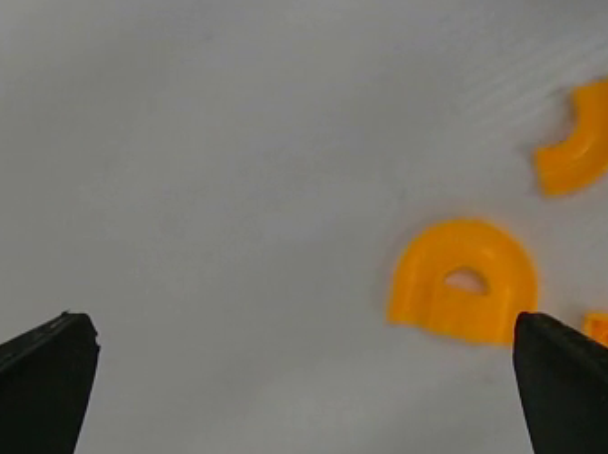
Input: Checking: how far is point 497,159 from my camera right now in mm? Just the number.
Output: 235
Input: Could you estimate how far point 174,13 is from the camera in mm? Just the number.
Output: 269
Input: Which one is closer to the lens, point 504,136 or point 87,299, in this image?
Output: point 504,136
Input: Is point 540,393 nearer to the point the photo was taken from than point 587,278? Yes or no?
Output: Yes
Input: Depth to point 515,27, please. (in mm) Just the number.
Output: 233
